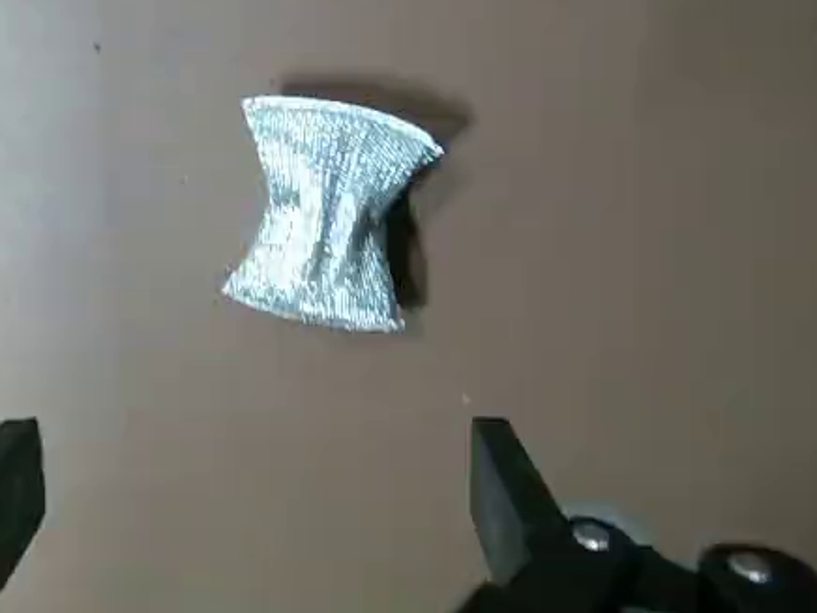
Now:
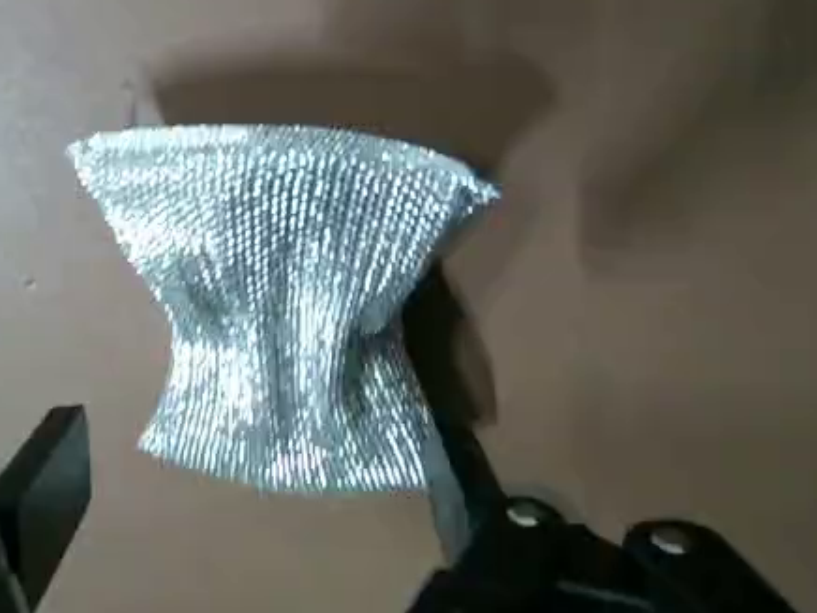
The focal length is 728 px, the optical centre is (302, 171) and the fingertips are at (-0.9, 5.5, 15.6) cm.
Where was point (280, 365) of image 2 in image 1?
[325, 228]
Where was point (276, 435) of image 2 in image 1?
[314, 273]
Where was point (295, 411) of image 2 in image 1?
[327, 258]
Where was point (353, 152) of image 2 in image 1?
[377, 121]
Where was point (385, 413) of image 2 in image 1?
[371, 268]
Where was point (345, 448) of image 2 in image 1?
[349, 290]
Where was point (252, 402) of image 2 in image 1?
[304, 251]
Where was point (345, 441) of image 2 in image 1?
[350, 285]
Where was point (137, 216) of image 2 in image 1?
[271, 139]
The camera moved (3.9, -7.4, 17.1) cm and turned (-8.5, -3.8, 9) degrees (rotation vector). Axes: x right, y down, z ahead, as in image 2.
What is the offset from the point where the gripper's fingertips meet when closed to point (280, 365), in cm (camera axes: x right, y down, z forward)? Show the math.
Same point in image 1: (325, 228)
Lens distortion: small
Corrected for the turn = (325, 228) rotated by (8.5, 3.8, -9) degrees = (374, 112)
Shift in y = 112 - 365 = -253 px
Pixels from centre = 112 - 171 = -59 px
Depth = (focal length * move down - pixels from centre * move ahead) / shift = (728 * (-7.4) - (-59) * 17.1) / (-253) = (-5387.2 - (-1008.9)) / (-253) = -4378.3 / (-253) = 17.3 cm
Right of the camera = (x - centre x) * depth / focal length = (280 - 302) * 17.3 / 728 = -0.5 cm
Down from the camera = (y - centre y) * depth / focal length = (365 - 171) * 17.3 / 728 = 4.6 cm
Offset = (right, down, depth) - fingertips = (-0.5, 4.6, 17.3) - (-0.9, 5.5, 15.6) = (0.4, -0.9, 1.7) cm
Between the fingers? no
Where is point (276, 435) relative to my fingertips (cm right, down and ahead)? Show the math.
Same point in image 1: (314, 273)
Lens distortion: small
Corrected for the turn = (314, 273) rotated by (8.5, 3.8, -9) degrees = (369, 158)
Shift in y = 158 - 435 = -277 px
Pixels from centre = 158 - 171 = -13 px
Depth = (focal length * move down - pixels from centre * move ahead) / shift = (728 * (-7.4) - (-13) * 17.1) / (-277) = (-5387.2 - (-222.3)) / (-277) = -5164.9 / (-277) = 18.6 cm
Right of the camera = (x - centre x) * depth / focal length = (276 - 302) * 18.6 / 728 = -0.7 cm
Down from the camera = (y - centre y) * depth / focal length = (435 - 171) * 18.6 / 728 = 6.7 cm
Offset = (right, down, depth) - fingertips = (-0.7, 6.7, 18.6) - (-0.9, 5.5, 15.6) = (0.2, 1.2, 3.0) cm
Between the fingers? no
